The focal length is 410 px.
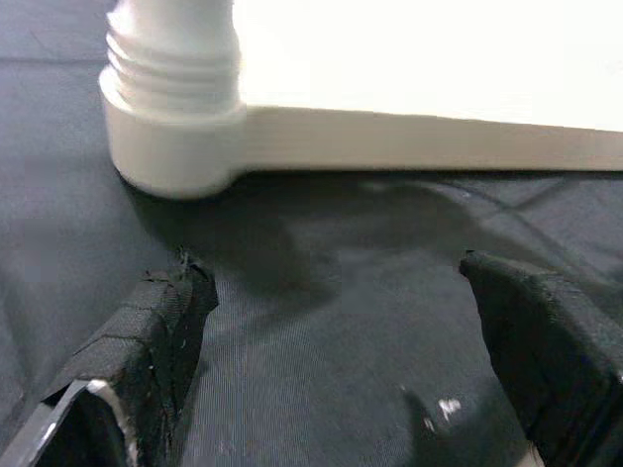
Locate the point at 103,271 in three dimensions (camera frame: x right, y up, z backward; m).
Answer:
(-0.069, -0.013, -0.134)

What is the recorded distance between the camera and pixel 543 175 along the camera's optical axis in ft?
0.893

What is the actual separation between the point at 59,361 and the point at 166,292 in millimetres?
57

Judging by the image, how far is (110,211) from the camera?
0.153 metres

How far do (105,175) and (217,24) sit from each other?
0.084 m

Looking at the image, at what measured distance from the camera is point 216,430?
0.358ft

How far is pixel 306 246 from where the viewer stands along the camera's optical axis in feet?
0.547

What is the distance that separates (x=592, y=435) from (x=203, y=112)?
135mm

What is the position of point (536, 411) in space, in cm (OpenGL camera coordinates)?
(4.3, -3.4, -7.5)

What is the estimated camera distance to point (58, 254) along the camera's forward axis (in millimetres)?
135

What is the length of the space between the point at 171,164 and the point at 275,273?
0.186 ft

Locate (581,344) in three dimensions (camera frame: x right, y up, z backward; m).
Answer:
(0.044, -0.018, -0.064)

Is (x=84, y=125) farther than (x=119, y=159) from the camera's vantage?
Yes

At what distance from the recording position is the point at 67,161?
0.556ft

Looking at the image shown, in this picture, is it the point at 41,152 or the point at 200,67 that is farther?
the point at 41,152

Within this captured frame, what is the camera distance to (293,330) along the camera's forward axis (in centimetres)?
13.6

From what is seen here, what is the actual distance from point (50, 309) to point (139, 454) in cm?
7.6

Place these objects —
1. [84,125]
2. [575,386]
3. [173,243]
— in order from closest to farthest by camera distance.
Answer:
[575,386] → [173,243] → [84,125]

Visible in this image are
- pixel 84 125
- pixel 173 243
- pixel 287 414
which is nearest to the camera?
pixel 287 414

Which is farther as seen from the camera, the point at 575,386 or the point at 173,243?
the point at 173,243

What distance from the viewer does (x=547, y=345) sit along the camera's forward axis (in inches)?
2.81

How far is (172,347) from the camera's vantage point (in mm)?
76
